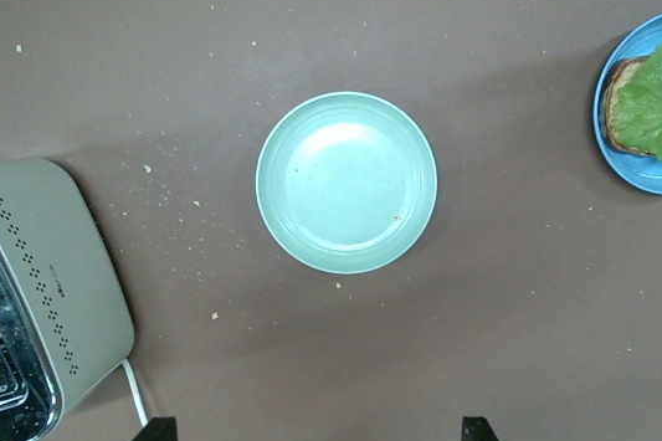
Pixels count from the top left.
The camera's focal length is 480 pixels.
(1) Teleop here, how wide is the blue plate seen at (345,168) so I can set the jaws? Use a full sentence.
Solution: The true width of the blue plate seen at (345,168) is 19.8 centimetres.
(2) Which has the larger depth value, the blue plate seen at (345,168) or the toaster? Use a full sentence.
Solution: Given the blue plate seen at (345,168) and the toaster, the farther one from the lens is the blue plate.
